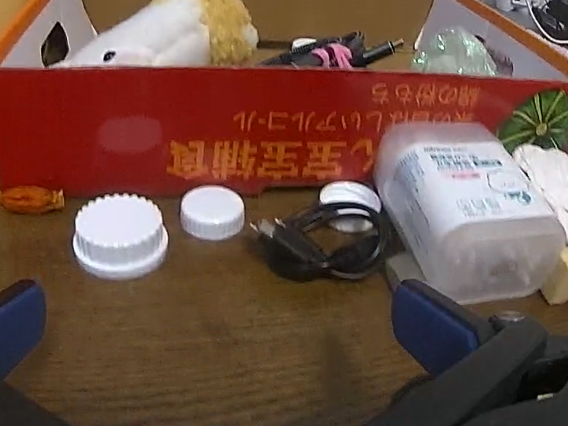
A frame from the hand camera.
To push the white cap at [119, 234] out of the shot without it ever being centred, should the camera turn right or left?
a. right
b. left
a. right
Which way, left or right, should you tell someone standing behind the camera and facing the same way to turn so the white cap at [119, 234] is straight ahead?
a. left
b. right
a. left
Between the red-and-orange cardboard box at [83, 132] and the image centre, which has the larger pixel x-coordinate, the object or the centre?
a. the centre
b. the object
a. the centre
